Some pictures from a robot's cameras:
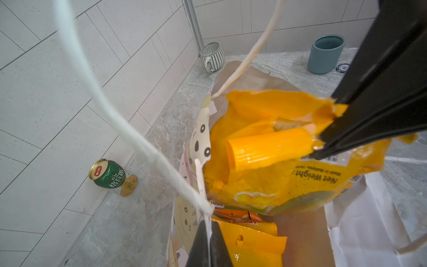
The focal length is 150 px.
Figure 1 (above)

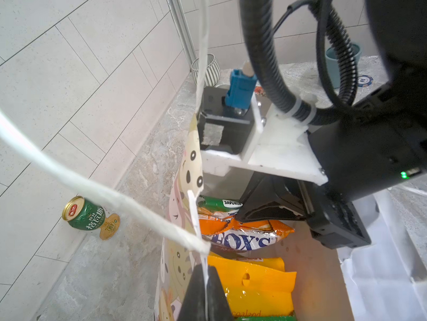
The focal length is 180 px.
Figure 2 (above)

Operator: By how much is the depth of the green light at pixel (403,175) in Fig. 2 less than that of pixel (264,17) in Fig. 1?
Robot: 47.7 centimetres
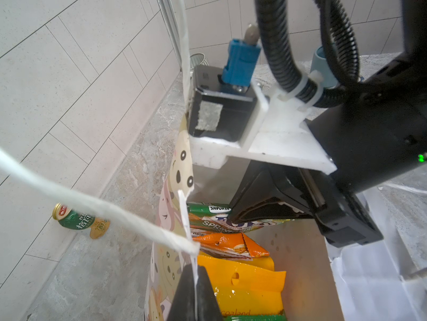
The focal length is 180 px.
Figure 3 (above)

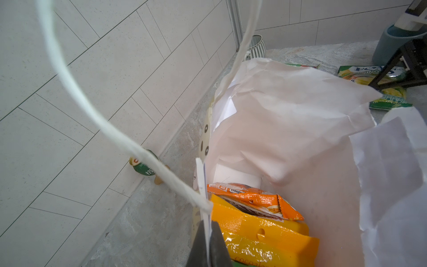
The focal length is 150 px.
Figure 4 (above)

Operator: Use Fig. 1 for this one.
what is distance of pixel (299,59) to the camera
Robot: 53.4 centimetres
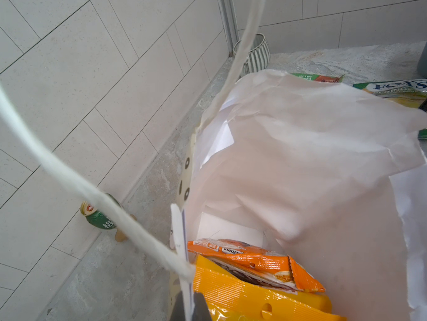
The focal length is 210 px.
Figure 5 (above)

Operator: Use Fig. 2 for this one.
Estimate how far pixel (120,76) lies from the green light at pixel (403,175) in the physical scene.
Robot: 60.7 centimetres
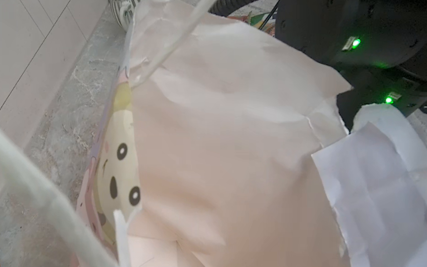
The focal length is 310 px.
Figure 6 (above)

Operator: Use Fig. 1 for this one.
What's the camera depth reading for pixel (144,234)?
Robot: 36.9 centimetres
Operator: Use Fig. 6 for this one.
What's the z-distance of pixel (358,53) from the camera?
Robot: 19.3 centimetres
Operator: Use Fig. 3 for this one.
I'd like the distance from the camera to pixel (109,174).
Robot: 53.3 centimetres
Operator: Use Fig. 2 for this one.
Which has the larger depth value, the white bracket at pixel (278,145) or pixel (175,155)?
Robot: pixel (175,155)
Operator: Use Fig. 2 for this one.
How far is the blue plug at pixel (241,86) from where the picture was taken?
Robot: 10.6 centimetres
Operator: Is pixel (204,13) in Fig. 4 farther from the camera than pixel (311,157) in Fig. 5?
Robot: yep
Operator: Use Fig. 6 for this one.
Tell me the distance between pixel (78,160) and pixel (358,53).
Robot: 41.7 centimetres
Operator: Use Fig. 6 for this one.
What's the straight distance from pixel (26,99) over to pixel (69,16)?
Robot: 21.1 centimetres
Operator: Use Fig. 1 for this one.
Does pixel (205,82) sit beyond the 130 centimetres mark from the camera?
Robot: nope
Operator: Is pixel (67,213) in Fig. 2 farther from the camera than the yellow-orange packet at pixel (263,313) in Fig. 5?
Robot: yep
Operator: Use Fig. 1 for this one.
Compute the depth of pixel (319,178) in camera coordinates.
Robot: 11.6 centimetres
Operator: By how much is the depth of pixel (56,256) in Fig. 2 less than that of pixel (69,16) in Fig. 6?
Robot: 23.5 centimetres
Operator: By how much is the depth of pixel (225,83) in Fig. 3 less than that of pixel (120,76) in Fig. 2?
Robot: 42.5 centimetres
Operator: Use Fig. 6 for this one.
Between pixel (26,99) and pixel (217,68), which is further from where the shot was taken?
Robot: pixel (26,99)
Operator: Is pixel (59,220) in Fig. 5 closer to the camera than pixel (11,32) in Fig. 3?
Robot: nope
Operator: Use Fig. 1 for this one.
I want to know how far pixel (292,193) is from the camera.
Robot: 12.8 centimetres
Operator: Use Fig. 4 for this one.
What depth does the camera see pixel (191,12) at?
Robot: 51.9 centimetres
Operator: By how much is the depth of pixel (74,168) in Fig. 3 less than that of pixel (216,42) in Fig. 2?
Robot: 29.6 centimetres
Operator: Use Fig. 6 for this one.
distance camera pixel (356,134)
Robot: 19.9 centimetres
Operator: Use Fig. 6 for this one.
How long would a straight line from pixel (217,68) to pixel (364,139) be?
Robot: 8.9 centimetres
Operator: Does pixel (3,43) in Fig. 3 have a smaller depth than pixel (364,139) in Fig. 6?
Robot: nope
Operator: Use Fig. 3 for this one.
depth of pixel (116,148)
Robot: 54.5 centimetres
